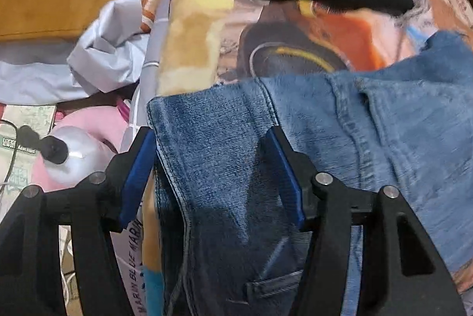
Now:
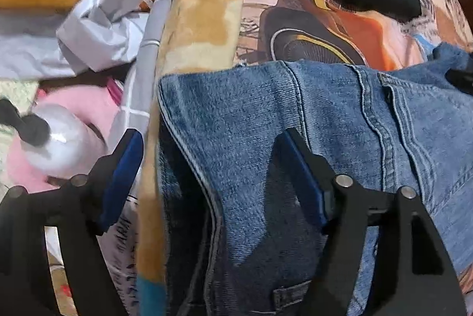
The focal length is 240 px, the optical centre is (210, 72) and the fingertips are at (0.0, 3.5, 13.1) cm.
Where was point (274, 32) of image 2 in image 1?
[254, 48]
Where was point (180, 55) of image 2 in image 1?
[168, 78]
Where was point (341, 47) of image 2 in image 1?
[322, 54]
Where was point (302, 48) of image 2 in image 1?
[281, 60]
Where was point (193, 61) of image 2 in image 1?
[179, 82]
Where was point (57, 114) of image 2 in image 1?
[72, 134]
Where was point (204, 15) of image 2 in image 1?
[189, 40]
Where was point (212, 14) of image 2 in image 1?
[196, 38]
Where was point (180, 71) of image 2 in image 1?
[166, 93]
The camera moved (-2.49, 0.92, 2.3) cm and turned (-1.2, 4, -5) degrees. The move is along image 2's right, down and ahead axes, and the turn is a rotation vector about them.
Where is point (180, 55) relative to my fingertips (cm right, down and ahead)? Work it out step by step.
In image 1: (168, 78)
Lens distortion: small
Corrected for the turn = (168, 78) rotated by (1.2, -4, 5) degrees = (150, 69)
Disparity in x = 150 - 180 = -30 px
Pixels from centre = 150 - 210 = -60 px
Depth = (focal length × move right - pixels from centre × move ahead) / disparity = (240 × (-2.49) - (-60) × 2.3) / (-30) = (-597.6 - (-138)) / (-30) = -459.6 / (-30) = 15.3 cm
Right of the camera = (x - centre x) × depth / focal length = (180 - 210) × 15.3 / 240 = -1.9 cm
Down from the camera = (y - centre y) × depth / focal length = (55 - 72) × 15.3 / 240 = -1.1 cm
Offset = (right, down, depth) - fingertips = (-1.9, -1.1, 15.3) - (0.0, 3.5, 13.1) = (-1.9, -4.6, 2.2) cm
Between the fingers? no
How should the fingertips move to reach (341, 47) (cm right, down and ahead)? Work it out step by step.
In image 1: (322, 54)
Lens distortion: too large to triangulate
Estimated depth ≈ 18.9 cm
Right of the camera ≈ 11.6 cm
Down from the camera ≈ -2.1 cm
Offset = (right, down, depth) - fingertips = (11.6, -2.1, 18.9) - (0.0, 3.5, 13.1) = (11.6, -5.6, 5.8) cm
Between the fingers? no
